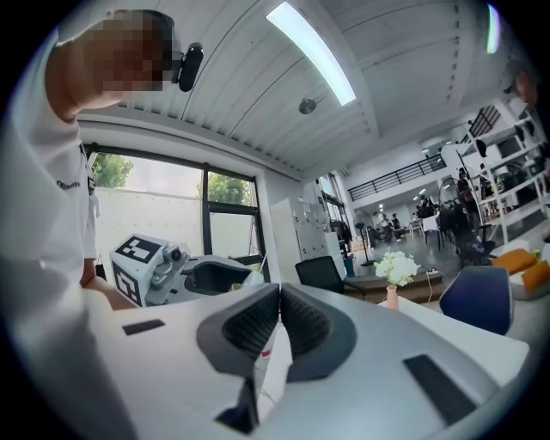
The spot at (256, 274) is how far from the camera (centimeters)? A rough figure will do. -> 18 centimeters
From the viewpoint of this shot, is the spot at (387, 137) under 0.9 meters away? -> nope
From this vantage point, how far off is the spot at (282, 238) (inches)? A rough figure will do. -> 74 inches
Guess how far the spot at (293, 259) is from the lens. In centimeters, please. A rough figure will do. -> 172 centimeters
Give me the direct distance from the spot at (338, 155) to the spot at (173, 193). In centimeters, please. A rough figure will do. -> 298 centimeters
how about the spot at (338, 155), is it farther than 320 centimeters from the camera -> nope
